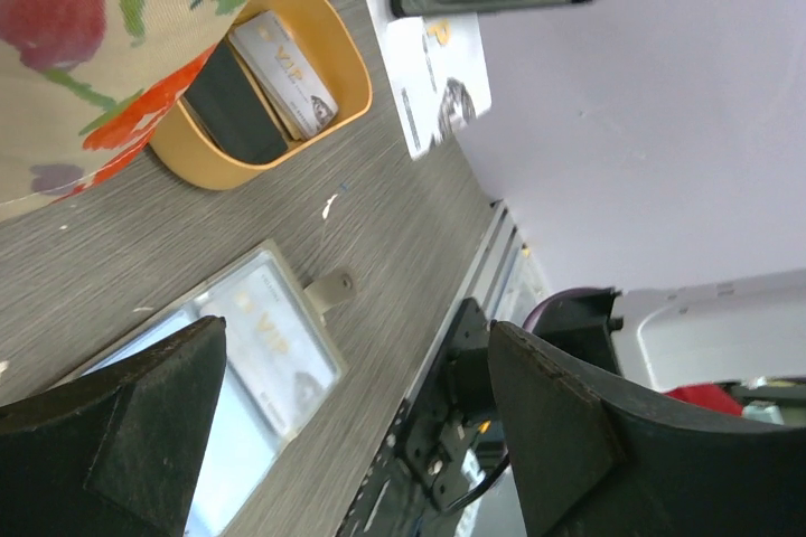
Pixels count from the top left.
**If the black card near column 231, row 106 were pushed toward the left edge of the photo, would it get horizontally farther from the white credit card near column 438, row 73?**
yes

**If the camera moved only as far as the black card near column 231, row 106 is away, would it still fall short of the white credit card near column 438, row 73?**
no

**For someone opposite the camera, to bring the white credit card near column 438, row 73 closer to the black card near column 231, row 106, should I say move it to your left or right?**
right

